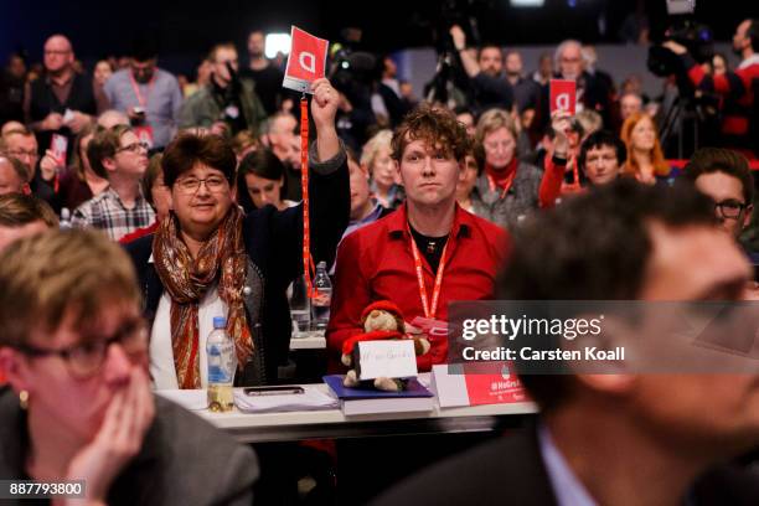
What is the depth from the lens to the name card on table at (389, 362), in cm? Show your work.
Edges: (355, 362), (416, 358)
Real span parallel to the image plane ≈ 16.5 cm
Apparent span = √((416 − 355)² + (362 − 358)²) = 61 px
Focal length ≈ 1060 px
Distance from the camera = focal length × real span / apparent span = 1060 × 16.5 / 61 = 286.7 cm
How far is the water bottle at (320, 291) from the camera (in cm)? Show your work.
Edges: (325, 261), (318, 330)
Real span parallel to the image plane ≈ 31.4 cm
Apparent span = √((325 − 318)² + (330 − 261)²) = 69 px
Distance from the camera = focal length × real span / apparent span = 1060 × 31.4 / 69 = 482.4 cm
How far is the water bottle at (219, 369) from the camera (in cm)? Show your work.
Edges: (220, 316), (222, 411)
Real span parallel to the image plane ≈ 28.1 cm
Apparent span = √((222 − 220)² + (411 − 316)²) = 95 px
Distance from the camera = focal length × real span / apparent span = 1060 × 28.1 / 95 = 313.5 cm
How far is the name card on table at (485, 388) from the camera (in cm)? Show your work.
Edges: (432, 386), (519, 381)
Real span parallel to the image plane ≈ 24.3 cm
Apparent span = √((519 − 432)² + (386 − 381)²) = 87 px
Distance from the camera = focal length × real span / apparent span = 1060 × 24.3 / 87 = 296.1 cm
